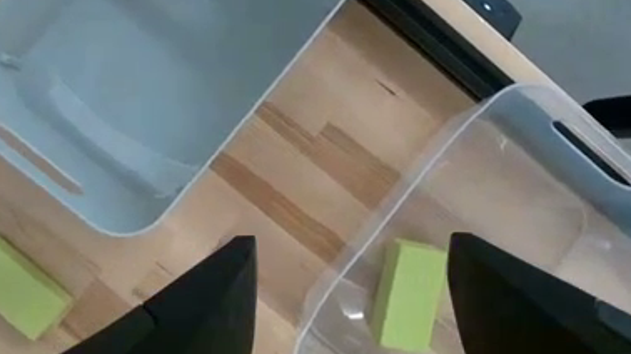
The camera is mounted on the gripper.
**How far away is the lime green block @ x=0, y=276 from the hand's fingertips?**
29.3 cm

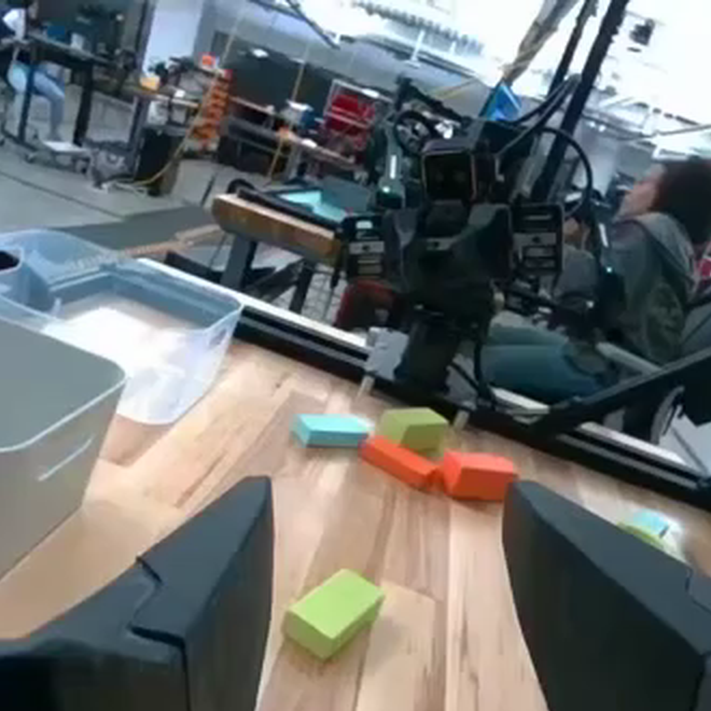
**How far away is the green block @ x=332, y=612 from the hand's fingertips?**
26.4 cm

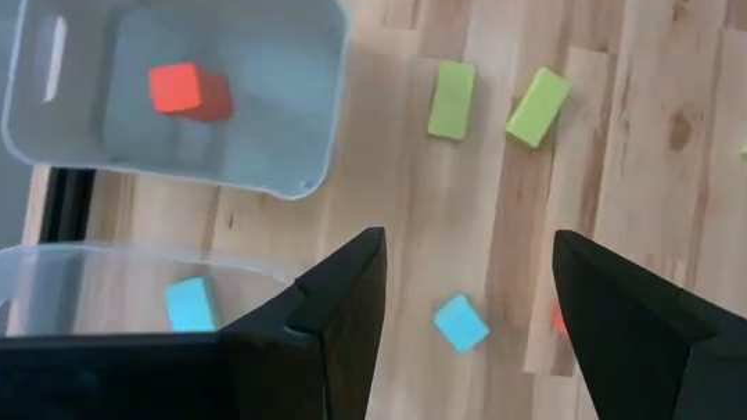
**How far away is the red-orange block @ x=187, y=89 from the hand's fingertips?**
26.3 cm

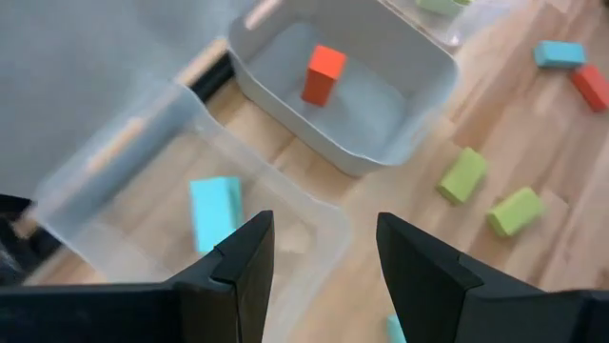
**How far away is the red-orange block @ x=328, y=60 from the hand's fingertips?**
21.8 cm

